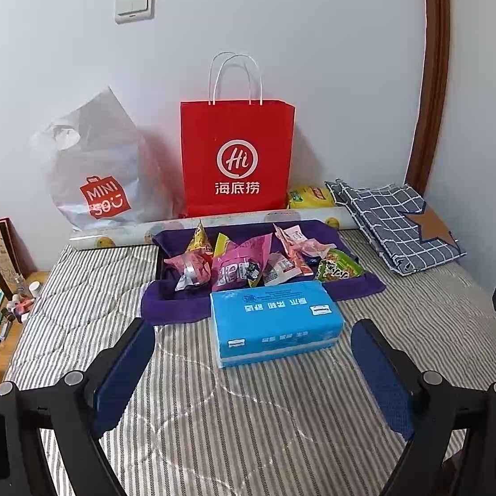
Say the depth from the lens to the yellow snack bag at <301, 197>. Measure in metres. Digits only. 0.648
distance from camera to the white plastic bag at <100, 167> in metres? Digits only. 0.441
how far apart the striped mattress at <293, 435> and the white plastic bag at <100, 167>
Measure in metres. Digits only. 0.518
